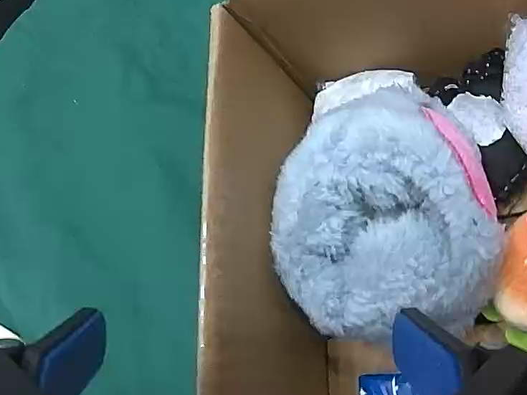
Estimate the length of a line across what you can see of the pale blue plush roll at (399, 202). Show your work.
Physical size ≈ 7.3 cm
Opposite edges: (270, 221), (491, 190)
Size in pixels = √((491 - 270)² + (221 - 190)²) = 223 px
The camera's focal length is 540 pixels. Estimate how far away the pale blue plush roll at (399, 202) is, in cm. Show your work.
Distance from the camera = focal length · physical size / size in pixels = 540 · 7.3 / 223 = 17.7 cm
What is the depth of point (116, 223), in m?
0.339
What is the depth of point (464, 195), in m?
0.151
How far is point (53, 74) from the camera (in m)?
0.431
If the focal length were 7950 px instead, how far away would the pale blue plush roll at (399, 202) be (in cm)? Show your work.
Distance from the camera = focal length · physical size / size in pixels = 7950 · 7.3 / 223 = 260.2 cm
